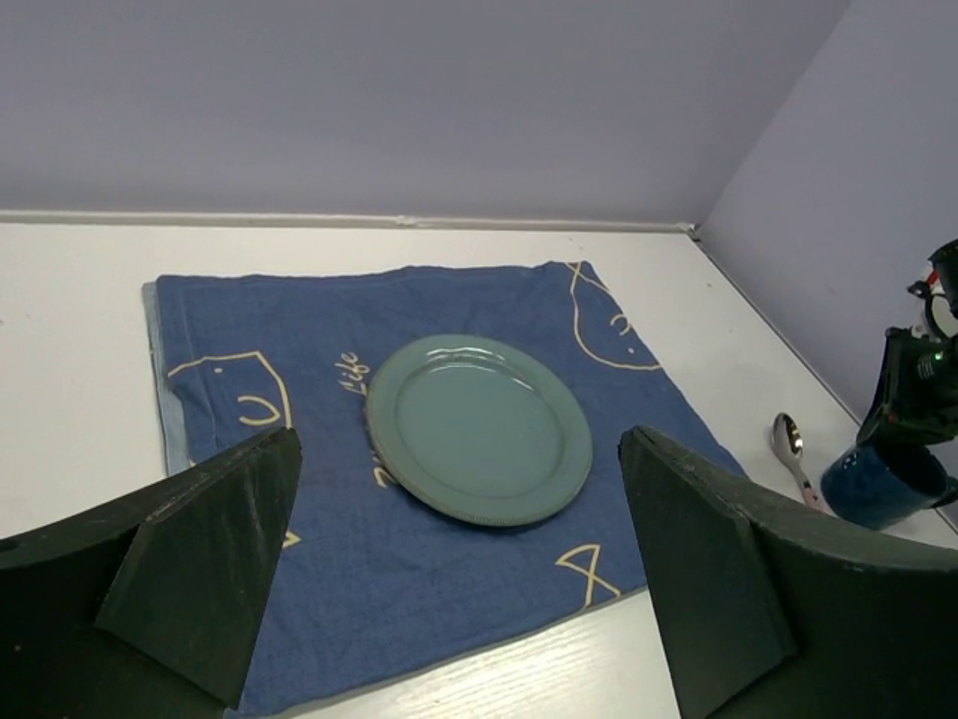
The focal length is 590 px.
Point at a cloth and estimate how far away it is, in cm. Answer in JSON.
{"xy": [391, 587], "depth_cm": 43.0}
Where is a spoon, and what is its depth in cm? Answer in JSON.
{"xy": [786, 441], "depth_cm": 66.6}
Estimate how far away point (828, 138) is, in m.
0.825
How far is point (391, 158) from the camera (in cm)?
71.4
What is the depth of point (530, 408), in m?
0.592
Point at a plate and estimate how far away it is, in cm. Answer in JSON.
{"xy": [476, 427], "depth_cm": 55.4}
